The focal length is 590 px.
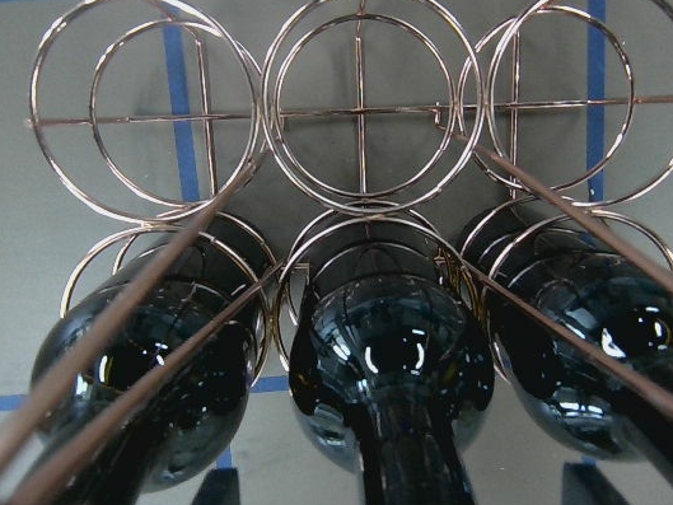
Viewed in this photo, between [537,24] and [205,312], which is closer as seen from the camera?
[205,312]

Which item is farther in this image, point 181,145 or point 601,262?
point 181,145

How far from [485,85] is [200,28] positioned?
157 mm

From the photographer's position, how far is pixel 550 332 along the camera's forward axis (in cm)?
20.3

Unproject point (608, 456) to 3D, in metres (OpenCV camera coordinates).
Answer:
(0.092, 0.069, 0.194)

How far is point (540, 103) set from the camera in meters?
0.328

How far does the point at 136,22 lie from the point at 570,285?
0.265 m

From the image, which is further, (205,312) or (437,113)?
(437,113)

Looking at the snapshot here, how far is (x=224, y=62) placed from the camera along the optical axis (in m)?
0.329

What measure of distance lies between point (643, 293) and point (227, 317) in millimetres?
139

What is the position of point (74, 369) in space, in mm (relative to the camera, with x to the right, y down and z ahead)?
(-79, 35, 180)

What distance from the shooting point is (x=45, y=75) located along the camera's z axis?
1.089 ft

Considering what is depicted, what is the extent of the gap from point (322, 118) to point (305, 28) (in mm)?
49

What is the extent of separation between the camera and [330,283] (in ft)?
0.725

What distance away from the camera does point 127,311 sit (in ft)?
0.628

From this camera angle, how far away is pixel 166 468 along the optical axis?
0.570ft

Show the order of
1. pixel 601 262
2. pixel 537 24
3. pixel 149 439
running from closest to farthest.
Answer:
pixel 149 439
pixel 601 262
pixel 537 24

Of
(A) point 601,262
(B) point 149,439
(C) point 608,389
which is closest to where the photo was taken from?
(B) point 149,439

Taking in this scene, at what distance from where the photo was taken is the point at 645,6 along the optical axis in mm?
319

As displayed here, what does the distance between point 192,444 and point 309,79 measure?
219 millimetres

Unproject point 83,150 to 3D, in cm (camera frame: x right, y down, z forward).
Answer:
(-14.3, -5.8, 34.0)

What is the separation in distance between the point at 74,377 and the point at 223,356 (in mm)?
44

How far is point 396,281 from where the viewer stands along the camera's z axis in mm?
201
